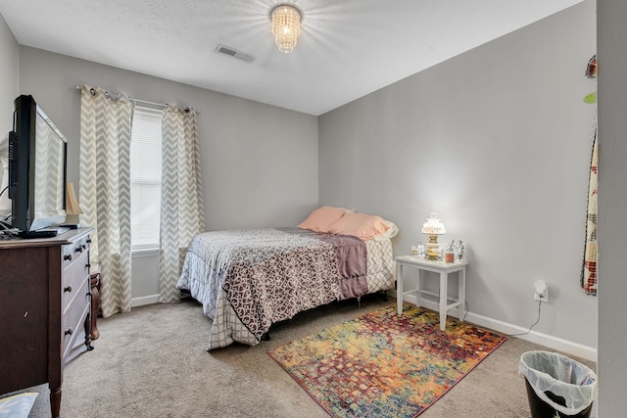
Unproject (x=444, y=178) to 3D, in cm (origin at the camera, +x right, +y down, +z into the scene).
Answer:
(130, -30, 290)

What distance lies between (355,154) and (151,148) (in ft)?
8.05

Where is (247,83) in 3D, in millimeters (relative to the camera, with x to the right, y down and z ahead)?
(-773, -1465, 3404)

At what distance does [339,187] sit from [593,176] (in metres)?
2.69

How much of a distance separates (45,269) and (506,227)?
3.07 m

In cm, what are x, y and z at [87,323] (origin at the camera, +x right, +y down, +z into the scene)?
(-167, 85, 215)

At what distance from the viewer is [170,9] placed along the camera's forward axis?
6.99 ft

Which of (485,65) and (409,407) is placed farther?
(485,65)

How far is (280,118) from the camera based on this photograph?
4172 millimetres

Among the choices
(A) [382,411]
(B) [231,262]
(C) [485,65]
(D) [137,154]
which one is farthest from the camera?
(D) [137,154]

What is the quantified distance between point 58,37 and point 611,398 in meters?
3.84

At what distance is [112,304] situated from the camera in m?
2.87

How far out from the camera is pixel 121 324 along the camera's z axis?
8.61ft

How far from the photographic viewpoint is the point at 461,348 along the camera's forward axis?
2.16 m

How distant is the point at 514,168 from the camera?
2400 millimetres

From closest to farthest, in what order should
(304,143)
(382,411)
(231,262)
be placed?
(382,411)
(231,262)
(304,143)

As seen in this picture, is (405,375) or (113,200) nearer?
(405,375)

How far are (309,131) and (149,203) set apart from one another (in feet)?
7.96

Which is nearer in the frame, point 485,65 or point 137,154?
point 485,65

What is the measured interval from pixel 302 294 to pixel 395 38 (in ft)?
7.65

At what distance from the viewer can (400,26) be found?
7.66 feet

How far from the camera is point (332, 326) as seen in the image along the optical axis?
8.39 feet

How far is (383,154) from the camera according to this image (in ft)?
11.6
